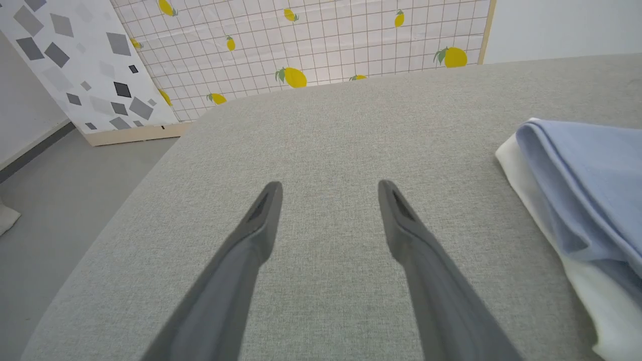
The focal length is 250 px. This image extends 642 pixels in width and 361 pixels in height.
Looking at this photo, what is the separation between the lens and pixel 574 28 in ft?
2.98

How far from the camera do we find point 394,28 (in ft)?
2.63

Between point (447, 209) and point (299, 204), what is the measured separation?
12.6 centimetres

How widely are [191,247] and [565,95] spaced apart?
1.479ft

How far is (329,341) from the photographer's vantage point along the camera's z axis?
0.498 ft

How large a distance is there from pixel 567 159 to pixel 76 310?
0.40 metres

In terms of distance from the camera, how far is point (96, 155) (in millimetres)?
1151

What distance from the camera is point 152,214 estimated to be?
26.3cm

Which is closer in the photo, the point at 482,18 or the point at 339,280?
the point at 339,280

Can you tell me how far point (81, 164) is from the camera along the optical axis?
1.11 m

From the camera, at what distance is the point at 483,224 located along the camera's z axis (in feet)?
0.59

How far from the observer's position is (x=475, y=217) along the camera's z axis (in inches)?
7.30

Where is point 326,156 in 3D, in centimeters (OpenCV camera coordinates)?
(0.7, -1.7, 26.8)

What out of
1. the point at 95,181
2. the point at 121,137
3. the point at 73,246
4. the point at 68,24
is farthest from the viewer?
the point at 121,137

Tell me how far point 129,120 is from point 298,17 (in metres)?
0.89

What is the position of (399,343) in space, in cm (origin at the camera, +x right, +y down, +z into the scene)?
(4.9, 10.5, 14.5)

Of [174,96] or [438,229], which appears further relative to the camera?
[174,96]

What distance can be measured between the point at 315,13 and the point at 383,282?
2.813 feet

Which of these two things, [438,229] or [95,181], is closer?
[438,229]

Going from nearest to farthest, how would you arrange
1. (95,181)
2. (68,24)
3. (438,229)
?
(438,229) → (68,24) → (95,181)

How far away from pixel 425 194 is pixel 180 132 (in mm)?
1178

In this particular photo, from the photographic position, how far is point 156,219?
255 millimetres

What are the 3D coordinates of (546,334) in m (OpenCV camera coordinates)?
(0.133, 0.096, 0.133)
